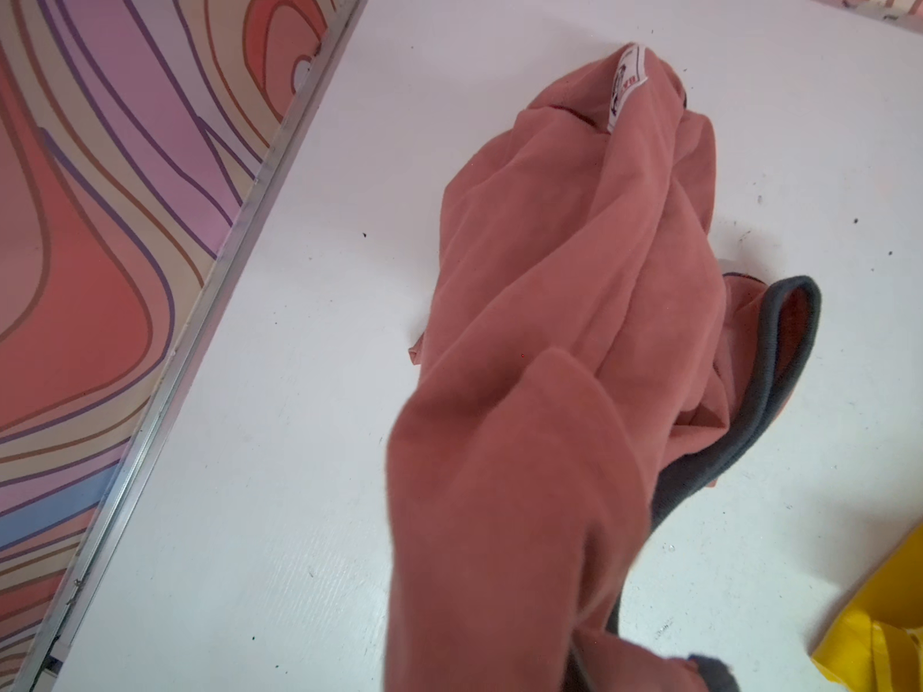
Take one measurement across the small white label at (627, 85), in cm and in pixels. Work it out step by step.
True span ≈ 4.4 cm
Edges: (613, 129), (640, 46)
Span in the image = √((640 - 613)² + (129 - 46)²) = 87 px
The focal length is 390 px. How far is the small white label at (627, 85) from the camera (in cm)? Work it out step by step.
Distance from the camera = focal length × true span / span in the image = 390 × 4.4 / 87 = 19.7 cm
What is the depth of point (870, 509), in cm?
24.8
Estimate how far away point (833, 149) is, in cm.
28.3
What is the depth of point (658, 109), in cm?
18.7
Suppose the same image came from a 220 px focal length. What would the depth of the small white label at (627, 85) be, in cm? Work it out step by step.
Distance from the camera = focal length × true span / span in the image = 220 × 4.4 / 87 = 11.1 cm
